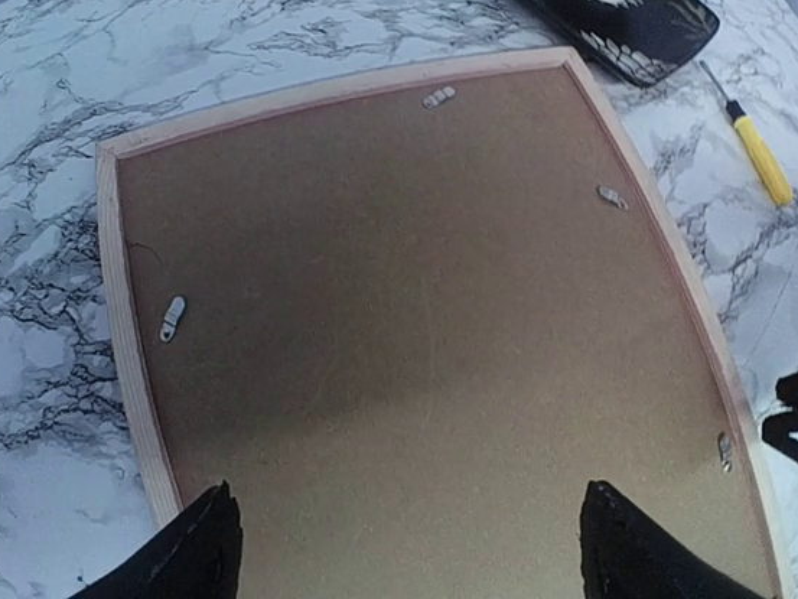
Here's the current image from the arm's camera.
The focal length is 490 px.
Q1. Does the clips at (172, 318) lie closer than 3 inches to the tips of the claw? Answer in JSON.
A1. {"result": false}

